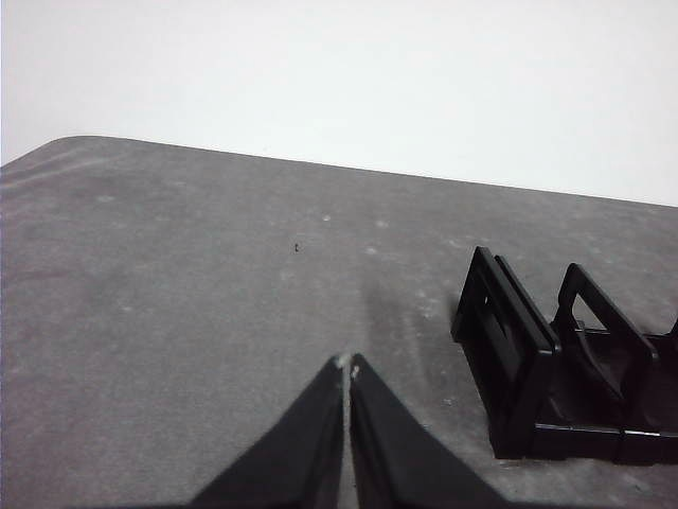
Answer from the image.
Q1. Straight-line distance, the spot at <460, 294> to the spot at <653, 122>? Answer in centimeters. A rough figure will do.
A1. 51 cm

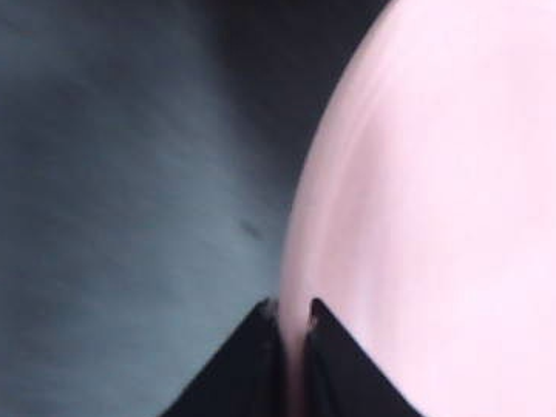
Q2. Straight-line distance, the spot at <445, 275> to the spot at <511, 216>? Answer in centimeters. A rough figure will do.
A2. 3 cm

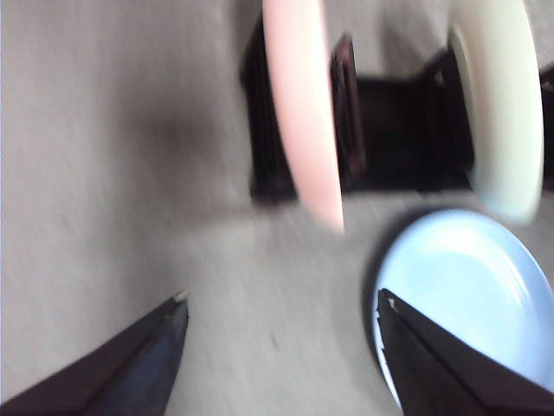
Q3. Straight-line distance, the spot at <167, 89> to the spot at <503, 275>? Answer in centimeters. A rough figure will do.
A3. 37 cm

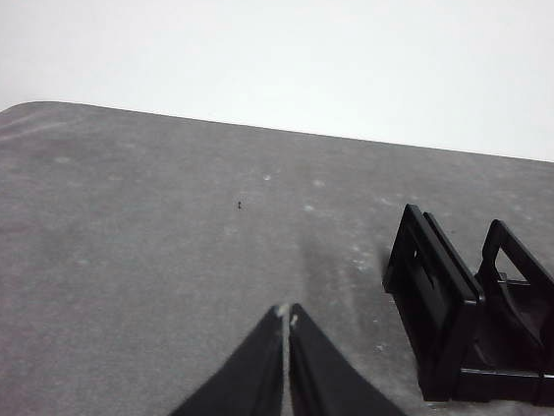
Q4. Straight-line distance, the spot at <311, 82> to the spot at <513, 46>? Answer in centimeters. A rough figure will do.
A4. 31 cm

